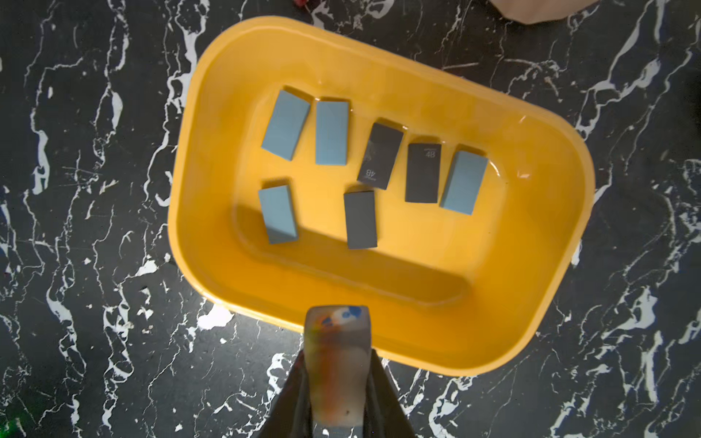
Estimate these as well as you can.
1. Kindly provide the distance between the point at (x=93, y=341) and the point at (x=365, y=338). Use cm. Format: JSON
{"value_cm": 30.8}
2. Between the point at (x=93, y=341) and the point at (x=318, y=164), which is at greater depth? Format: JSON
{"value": "point at (x=93, y=341)"}
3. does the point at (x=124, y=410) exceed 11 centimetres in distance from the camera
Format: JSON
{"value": true}
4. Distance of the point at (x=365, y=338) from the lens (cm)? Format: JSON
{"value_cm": 7.3}
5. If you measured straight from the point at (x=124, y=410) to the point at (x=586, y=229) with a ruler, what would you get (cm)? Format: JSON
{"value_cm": 47.4}
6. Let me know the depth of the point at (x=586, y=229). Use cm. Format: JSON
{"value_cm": 21.6}
